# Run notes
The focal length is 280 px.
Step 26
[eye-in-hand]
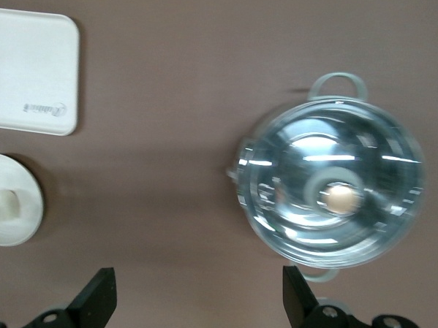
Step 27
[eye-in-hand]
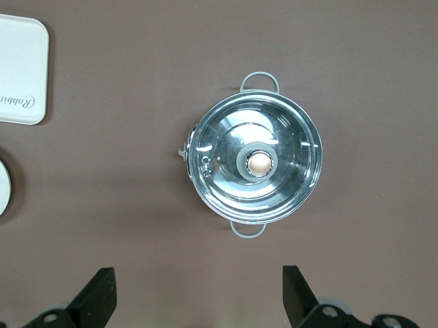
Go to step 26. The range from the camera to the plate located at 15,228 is 59 centimeters.
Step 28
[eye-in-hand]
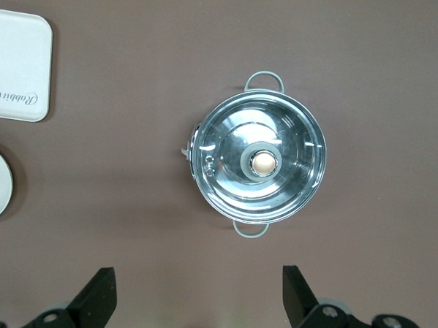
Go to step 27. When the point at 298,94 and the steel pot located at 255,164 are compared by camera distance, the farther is the point at 298,94.
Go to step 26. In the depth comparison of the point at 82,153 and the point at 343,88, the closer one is the point at 343,88.
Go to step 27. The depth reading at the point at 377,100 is 62 centimeters.
